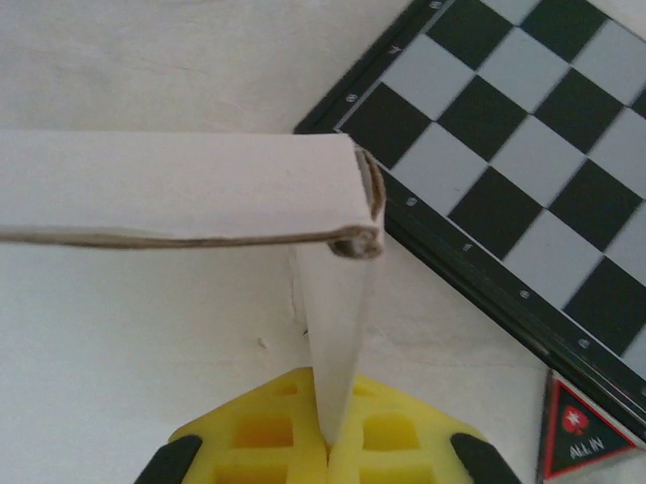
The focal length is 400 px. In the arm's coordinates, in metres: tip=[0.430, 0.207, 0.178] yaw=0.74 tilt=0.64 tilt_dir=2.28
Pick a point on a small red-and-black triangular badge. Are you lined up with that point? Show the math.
Small red-and-black triangular badge: at (585, 436)
Where the gripper would land, going straight down: (319, 344)
Error right in the picture ≈ 0.159 m
Error up in the picture ≈ -0.056 m
Picture right, in the arm's axes = (cos(yaw), sin(yaw)) = (cos(0.74), sin(0.74)) = (0.738, 0.674)
Picture up, in the arm's axes = (-sin(yaw), cos(yaw)) = (-0.674, 0.738)
Move = error right × picture right + error up × picture up = 0.159 × (0.738, 0.674) + (-0.056) × (-0.674, 0.738) = (0.155, 0.066) m
Target = tip + move = (0.430, 0.207) + (0.155, 0.066) = (0.585, 0.273) m
Distance to move = √(0.155² + 0.066²) = 0.168 m
Lined up (within 0.02 m)? 0.168 ≥ 0.02, so no
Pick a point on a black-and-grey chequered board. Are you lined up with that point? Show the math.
Black-and-grey chequered board: at (525, 151)
Where the gripper would land, going straight down: (319, 344)
Error right in the picture ≈ 0.119 m
Error up in the picture ≈ 0.108 m
Picture right, in the arm's axes = (cos(yaw), sin(yaw)) = (cos(0.74), sin(0.74)) = (0.738, 0.674)
Picture up, in the arm's axes = (-sin(yaw), cos(yaw)) = (-0.674, 0.738)
Move = error right × picture right + error up × picture up = 0.119 × (0.738, 0.674) + 0.108 × (-0.674, 0.738) = (0.015, 0.160) m
Target = tip + move = (0.430, 0.207) + (0.015, 0.160) = (0.445, 0.367) m
Distance to move = √(0.015² + 0.160²) = 0.161 m
Lined up (within 0.02 m)? 0.161 ≥ 0.02, so no
